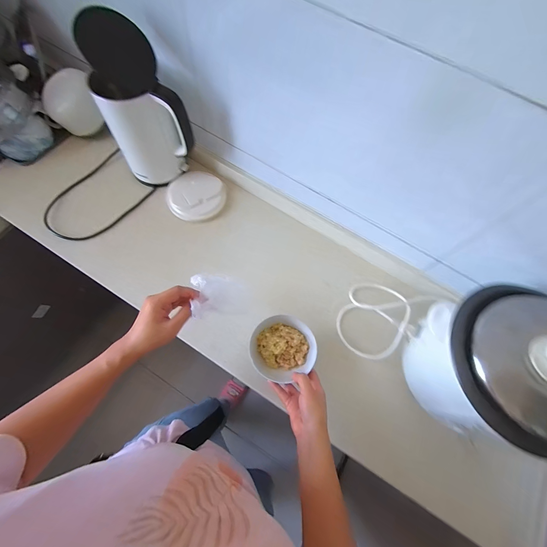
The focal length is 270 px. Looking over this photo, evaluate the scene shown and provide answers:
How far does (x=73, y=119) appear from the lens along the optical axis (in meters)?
0.746

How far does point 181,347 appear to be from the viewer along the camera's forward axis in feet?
3.840

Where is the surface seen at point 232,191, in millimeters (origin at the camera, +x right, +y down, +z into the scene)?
(-107, -212, 701)

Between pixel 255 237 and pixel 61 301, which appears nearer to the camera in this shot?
pixel 255 237

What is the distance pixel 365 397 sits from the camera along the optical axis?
2.318 feet

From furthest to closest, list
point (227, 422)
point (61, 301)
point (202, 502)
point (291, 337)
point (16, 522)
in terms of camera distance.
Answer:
point (227, 422), point (61, 301), point (291, 337), point (202, 502), point (16, 522)

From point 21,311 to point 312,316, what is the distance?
97.5cm

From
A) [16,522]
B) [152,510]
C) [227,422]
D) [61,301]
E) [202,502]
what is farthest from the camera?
[227,422]

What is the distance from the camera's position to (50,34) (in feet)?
2.270

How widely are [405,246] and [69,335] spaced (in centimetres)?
127.9

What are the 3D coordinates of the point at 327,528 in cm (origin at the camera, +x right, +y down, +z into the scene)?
(6.8, 32.2, 34.3)

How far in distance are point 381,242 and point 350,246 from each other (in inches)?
2.78

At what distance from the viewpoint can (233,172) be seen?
692 mm

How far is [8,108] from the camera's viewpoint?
2.086ft

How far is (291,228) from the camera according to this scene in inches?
28.86

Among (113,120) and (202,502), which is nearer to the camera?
(202,502)

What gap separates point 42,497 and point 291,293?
60.5cm

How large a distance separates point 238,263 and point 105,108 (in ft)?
1.405

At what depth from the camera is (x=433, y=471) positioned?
589mm

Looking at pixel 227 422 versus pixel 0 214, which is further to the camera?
pixel 227 422

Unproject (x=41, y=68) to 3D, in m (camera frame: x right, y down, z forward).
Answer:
(-0.590, -0.521, 0.689)

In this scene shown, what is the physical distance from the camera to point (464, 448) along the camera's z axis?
572 millimetres

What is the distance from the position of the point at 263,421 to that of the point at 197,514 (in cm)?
107.9
